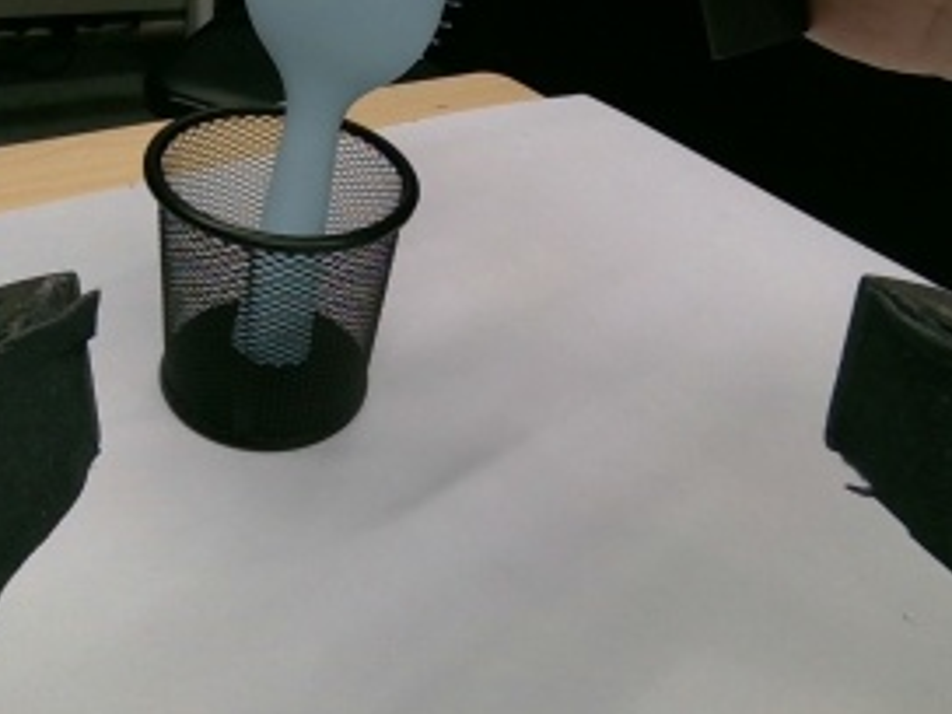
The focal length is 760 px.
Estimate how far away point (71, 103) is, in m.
1.756
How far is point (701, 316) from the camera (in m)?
0.407
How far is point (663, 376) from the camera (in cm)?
36.0
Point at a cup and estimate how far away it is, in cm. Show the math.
Pixel: (271, 295)
Edge pixels: (162, 280), (386, 280)
Apparent span = 386 − 162 = 224 px
True span ≈ 7.4 cm
Depth = focal length × true span ÷ apparent span = 760 × 7.4 ÷ 224 = 25.1 cm
